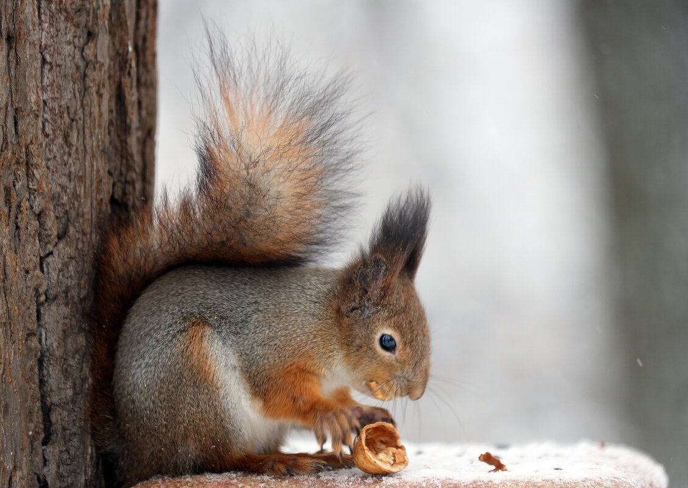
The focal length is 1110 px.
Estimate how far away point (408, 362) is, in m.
0.72
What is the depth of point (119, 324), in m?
0.69
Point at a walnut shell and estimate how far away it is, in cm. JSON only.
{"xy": [380, 449], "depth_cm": 64.6}
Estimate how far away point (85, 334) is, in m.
0.68
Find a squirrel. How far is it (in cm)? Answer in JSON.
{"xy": [255, 291], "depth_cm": 70.7}
